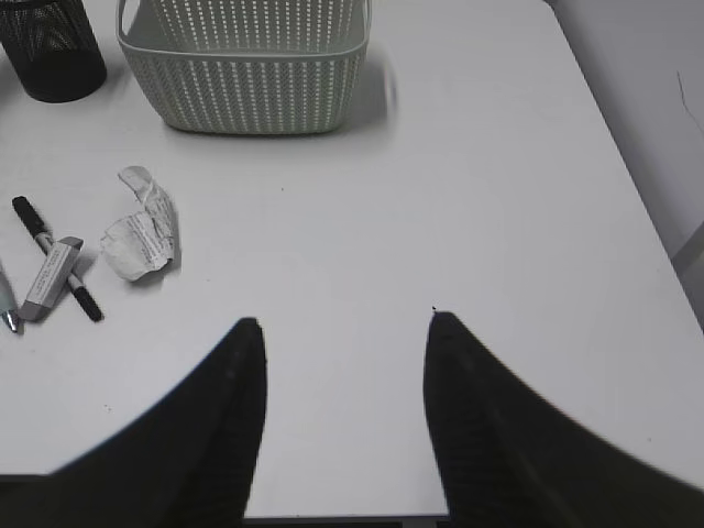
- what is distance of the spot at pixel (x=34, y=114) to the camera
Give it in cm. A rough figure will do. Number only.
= 49
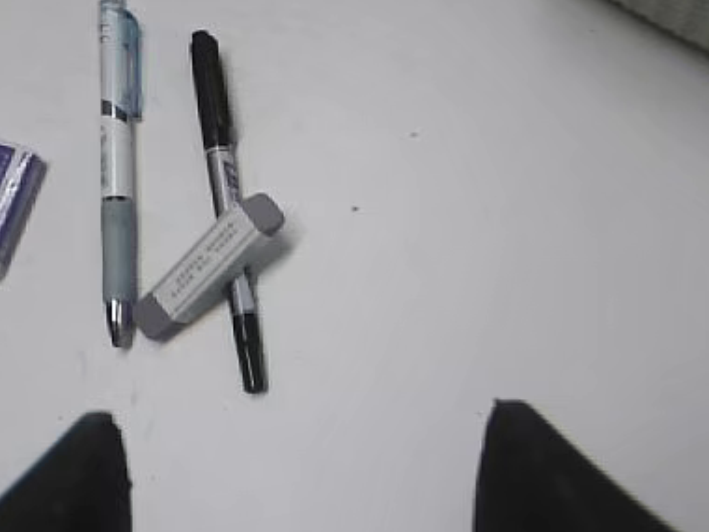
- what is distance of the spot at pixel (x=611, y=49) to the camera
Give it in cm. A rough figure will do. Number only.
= 34
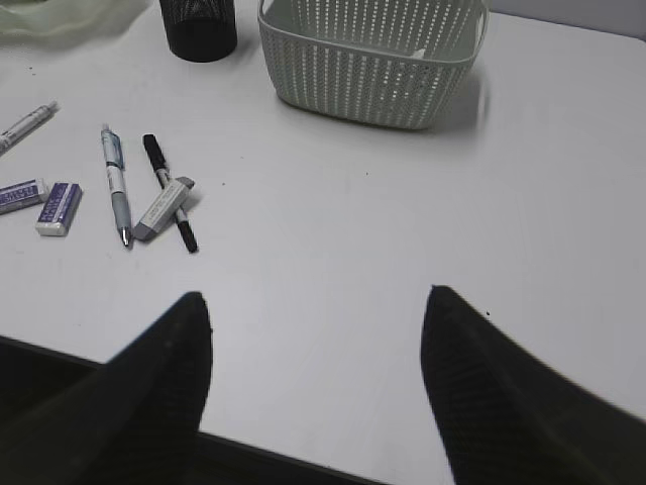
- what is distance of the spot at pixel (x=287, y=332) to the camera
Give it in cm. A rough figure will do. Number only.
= 35
